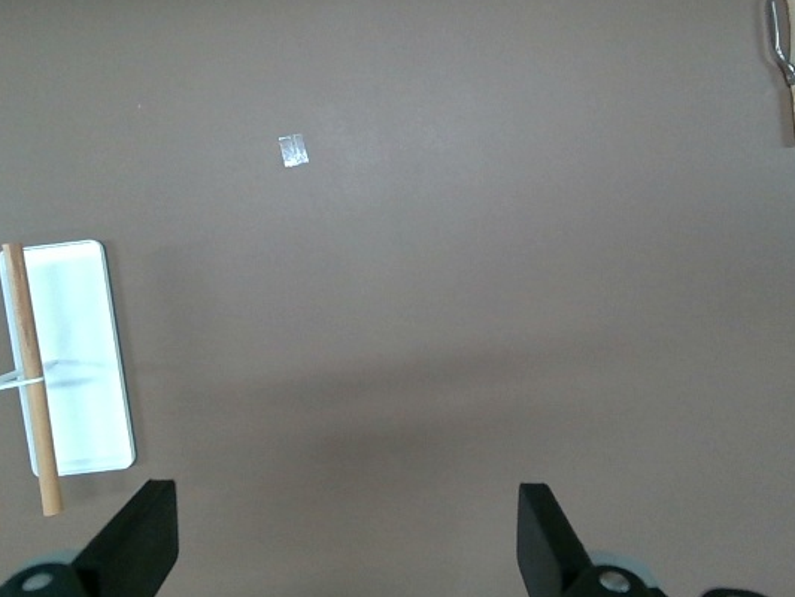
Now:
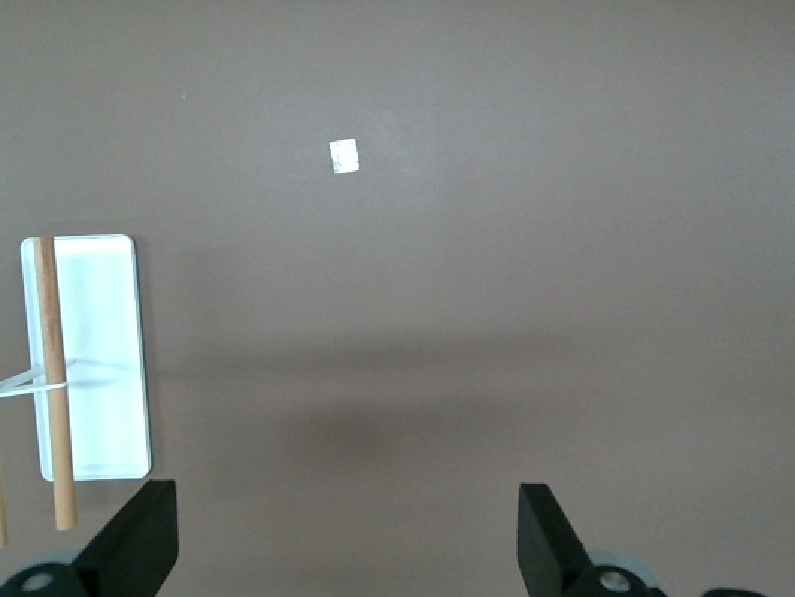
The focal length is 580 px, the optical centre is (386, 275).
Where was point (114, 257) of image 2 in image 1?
[85, 262]
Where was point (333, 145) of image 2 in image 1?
[282, 140]
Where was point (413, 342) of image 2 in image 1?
[373, 320]
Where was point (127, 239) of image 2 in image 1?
[96, 244]
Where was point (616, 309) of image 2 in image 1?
[563, 274]
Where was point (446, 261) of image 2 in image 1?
[397, 241]
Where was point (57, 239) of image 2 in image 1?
[30, 248]
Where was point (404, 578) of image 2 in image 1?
[384, 547]
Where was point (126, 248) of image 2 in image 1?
[96, 253]
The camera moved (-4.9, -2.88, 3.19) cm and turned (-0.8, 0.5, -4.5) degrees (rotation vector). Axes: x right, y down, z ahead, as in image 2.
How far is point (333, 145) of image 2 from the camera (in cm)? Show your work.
Match in image 1: (282, 140)
Lens distortion: small
Without the rotation = (282, 140) rotated by (0.8, -0.5, 4.5) degrees = (288, 123)
Disparity in x = 288 - 333 = -45 px
Pixels from centre = 288 - 386 = -98 px
Depth = (focal length × move right - pixels from centre × move ahead) / disparity = (580 × (-4.9) - (-98) × 3.19) / (-45) = (-2842 - (-312.62)) / (-45) = -2529.38 / (-45) = 56.2 cm
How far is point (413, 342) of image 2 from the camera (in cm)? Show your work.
Match in image 1: (373, 320)
Lens distortion: small
Without the rotation = (373, 320) rotated by (0.8, -0.5, 4.5) degrees = (365, 311)
Disparity in x = 365 - 413 = -48 px
Pixels from centre = 365 - 386 = -21 px
Depth = (focal length × move right - pixels from centre × move ahead) / disparity = (580 × (-4.9) - (-21) × 3.19) / (-48) = (-2842 - (-66.99)) / (-48) = -2775.01 / (-48) = 57.8 cm
